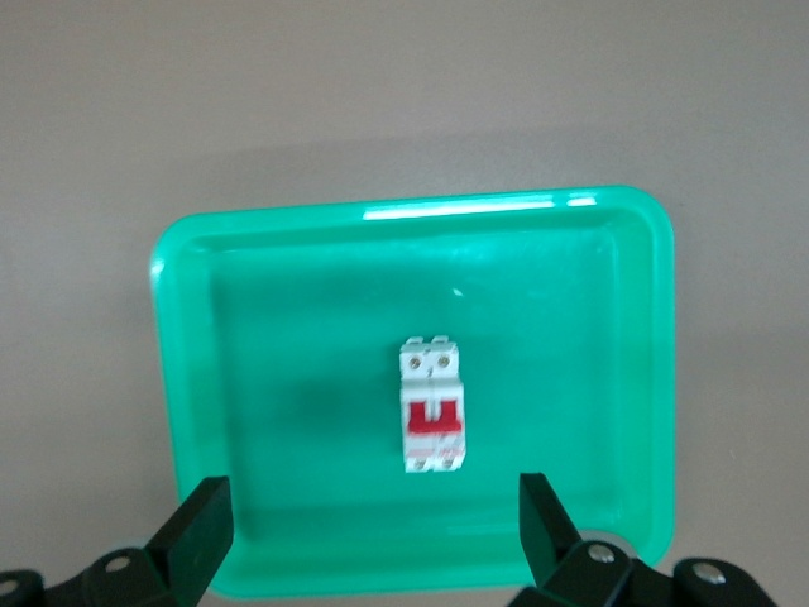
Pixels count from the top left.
- the tray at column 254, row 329 offset above or below gripper aim (wrist camera): 2.2 cm up
- side offset from the gripper to the tray: 9.5 cm to the left
- forward distance from the jaw tips along the gripper's axis to the breaker: 11.6 cm
- sensor-to-tray distance: 34.3 cm
- the breaker left/right of gripper: Right
